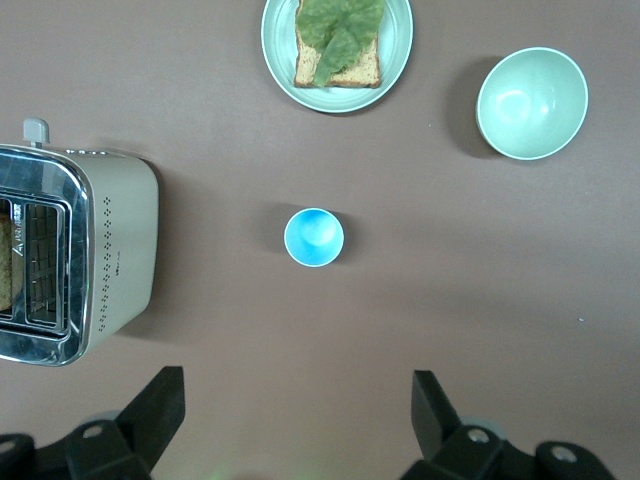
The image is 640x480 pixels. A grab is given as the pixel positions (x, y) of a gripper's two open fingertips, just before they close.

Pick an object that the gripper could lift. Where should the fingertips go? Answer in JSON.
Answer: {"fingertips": [[282, 231], [340, 254]]}

